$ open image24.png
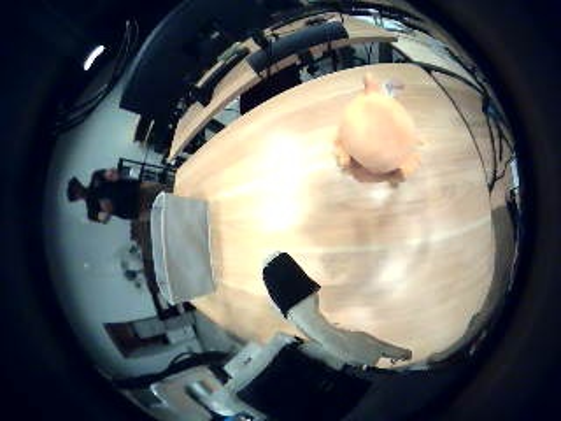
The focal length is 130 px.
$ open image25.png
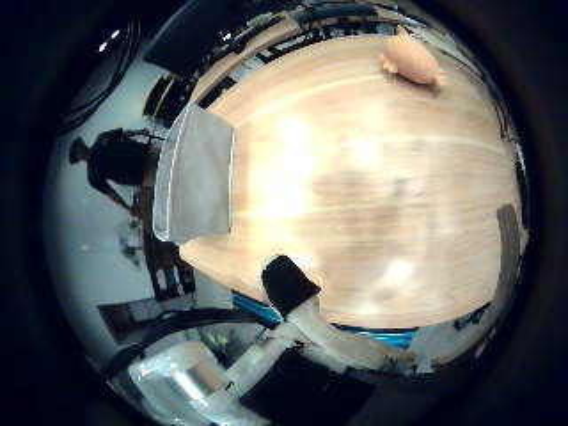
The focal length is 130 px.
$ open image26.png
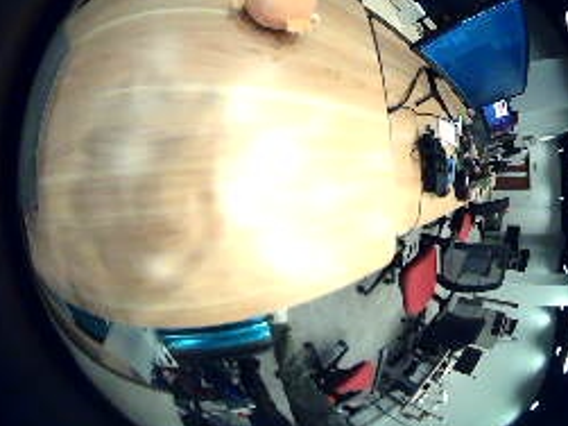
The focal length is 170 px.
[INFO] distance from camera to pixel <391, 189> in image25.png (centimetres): 16.5
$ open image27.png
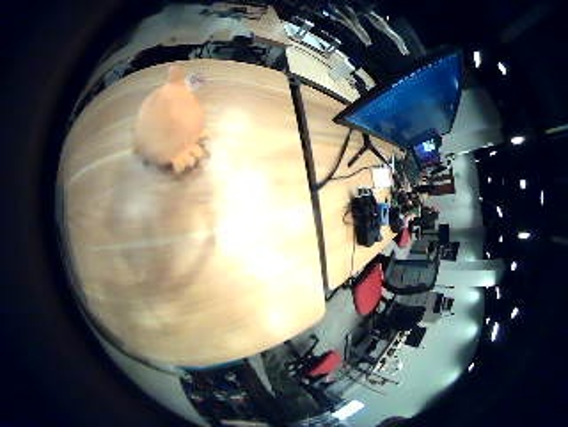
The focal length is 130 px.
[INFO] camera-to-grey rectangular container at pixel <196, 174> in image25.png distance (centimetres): 25.5
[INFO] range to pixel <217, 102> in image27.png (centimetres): 21.4
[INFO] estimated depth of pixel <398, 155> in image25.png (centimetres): 15.7
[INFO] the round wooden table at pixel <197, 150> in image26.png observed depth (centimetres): 19.3
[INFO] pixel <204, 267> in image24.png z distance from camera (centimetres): 36.0
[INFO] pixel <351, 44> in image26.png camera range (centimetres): 22.7
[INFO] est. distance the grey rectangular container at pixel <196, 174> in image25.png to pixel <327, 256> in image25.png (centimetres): 31.3
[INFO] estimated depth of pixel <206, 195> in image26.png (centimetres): 20.5
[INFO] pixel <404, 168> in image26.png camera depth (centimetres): 37.7
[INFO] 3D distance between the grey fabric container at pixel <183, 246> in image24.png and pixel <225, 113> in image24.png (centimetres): 245.7
